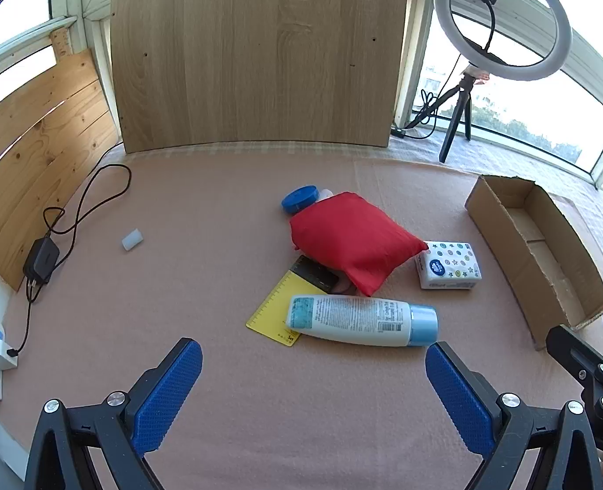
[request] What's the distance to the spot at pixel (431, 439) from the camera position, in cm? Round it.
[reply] 18 cm
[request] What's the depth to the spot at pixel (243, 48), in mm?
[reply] 370 mm
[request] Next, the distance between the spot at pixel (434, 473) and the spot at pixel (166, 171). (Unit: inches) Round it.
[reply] 22 in
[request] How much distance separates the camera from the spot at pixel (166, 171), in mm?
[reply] 430 mm
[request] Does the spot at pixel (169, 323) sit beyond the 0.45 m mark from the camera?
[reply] no
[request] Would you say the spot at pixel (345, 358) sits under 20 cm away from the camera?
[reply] no
